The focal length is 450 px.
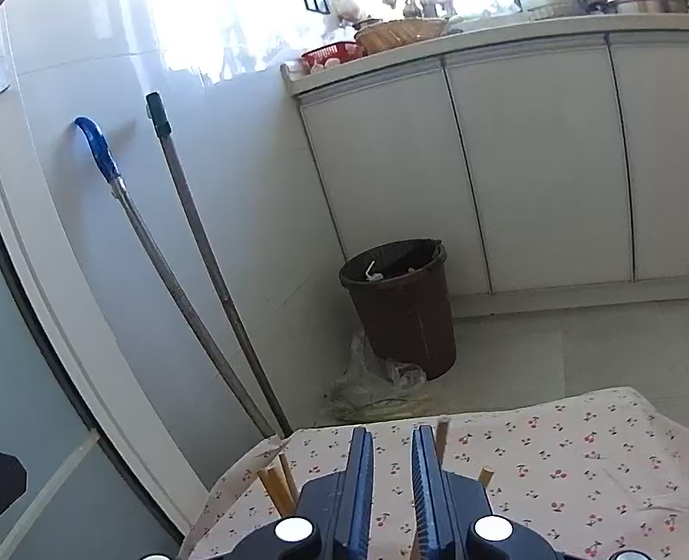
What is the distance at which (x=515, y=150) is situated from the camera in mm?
1010

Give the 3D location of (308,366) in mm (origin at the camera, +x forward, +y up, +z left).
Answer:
(1066, -206, 87)

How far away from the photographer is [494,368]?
104.1 cm

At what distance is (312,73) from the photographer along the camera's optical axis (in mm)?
1100

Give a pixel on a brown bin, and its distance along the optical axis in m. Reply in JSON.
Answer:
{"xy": [403, 306], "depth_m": 0.989}

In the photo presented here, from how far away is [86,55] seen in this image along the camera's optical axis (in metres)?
0.57

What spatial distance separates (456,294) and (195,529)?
3.105 ft

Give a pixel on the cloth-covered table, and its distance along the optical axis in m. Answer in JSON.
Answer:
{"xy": [619, 485], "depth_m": 0.360}

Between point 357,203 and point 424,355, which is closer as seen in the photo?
point 424,355

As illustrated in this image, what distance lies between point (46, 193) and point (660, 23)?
1183mm

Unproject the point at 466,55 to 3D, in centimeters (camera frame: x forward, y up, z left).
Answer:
(95.1, 54.1, -27.3)

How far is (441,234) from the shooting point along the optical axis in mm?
1180

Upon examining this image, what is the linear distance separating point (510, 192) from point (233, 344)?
74.3cm

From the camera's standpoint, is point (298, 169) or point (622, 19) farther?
point (298, 169)

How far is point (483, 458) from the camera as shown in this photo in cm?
46.7

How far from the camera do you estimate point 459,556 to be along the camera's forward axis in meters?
0.07

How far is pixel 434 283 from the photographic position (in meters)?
1.00

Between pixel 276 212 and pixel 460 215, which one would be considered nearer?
pixel 276 212

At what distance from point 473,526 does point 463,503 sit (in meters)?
0.01
